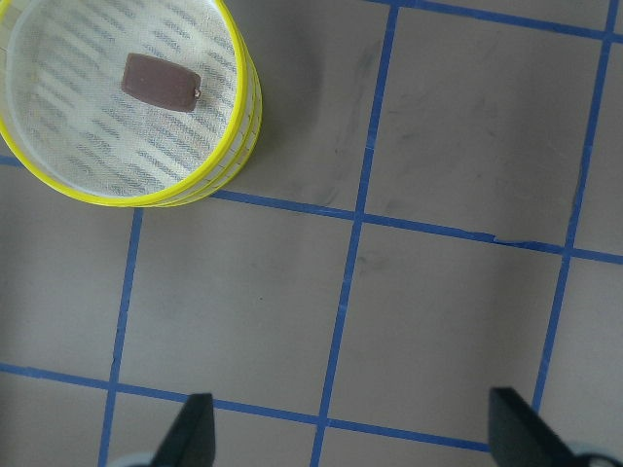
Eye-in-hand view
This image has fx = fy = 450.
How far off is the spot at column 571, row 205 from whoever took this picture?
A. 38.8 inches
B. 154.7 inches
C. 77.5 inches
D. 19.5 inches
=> D
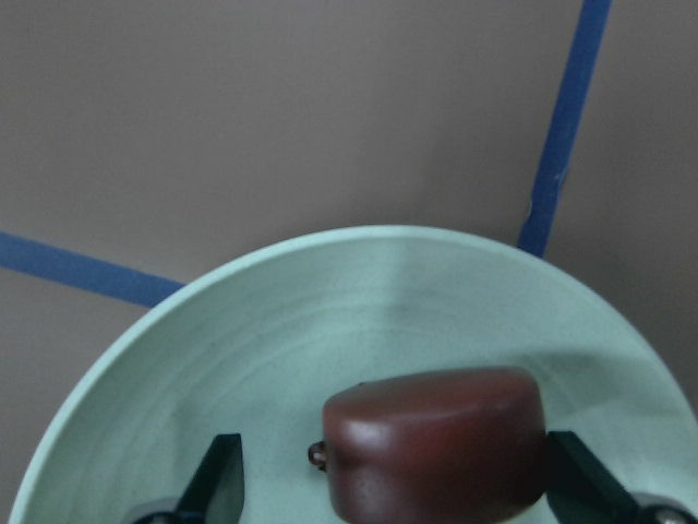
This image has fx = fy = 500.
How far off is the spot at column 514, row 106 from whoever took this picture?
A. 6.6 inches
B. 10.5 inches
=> A
